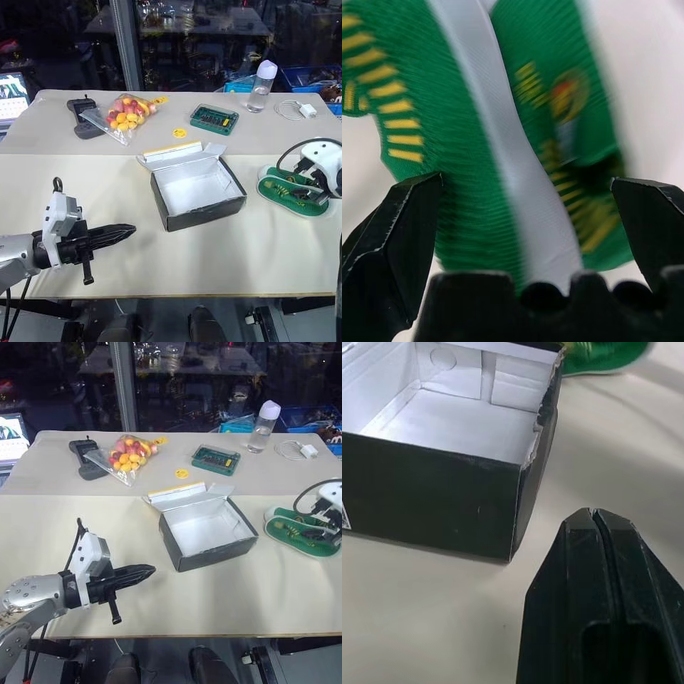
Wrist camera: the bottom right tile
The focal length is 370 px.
- further back: the box seen at [405, 500] or the spot at pixel [590, 380]: The spot at pixel [590, 380].
- the spot at pixel [632, 543] depth estimate: 2.8 in.
- nearer the camera, the spot at pixel [674, 363] or the spot at pixel [507, 356]: The spot at pixel [507, 356].
- the spot at pixel [621, 406] range from camera: 14.4 in.
